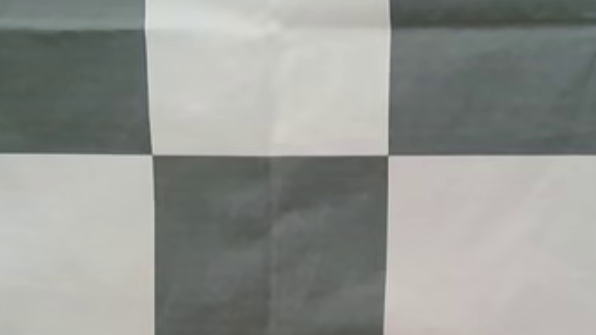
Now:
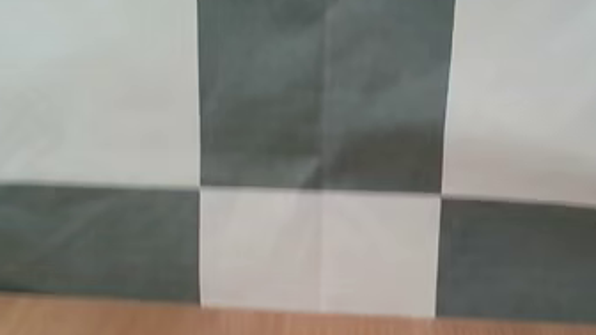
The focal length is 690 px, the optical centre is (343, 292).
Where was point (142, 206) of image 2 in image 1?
out of view
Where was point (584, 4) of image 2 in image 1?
[500, 221]
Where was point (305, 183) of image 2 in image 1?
out of view
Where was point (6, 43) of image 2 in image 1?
out of view
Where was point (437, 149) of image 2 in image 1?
out of view
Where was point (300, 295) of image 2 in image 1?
out of view
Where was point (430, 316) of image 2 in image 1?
out of view
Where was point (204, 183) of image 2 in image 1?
out of view
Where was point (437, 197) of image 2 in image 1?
out of view
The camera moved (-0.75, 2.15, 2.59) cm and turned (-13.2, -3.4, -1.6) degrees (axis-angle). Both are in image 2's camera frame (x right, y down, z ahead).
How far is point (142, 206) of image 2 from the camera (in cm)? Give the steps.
Match in image 1: out of view, so can't triangulate
Depth by eye ≈ 44.4 cm
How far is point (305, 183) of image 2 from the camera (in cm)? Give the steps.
Match in image 1: out of view, so can't triangulate
Depth by eye ≈ 43.5 cm
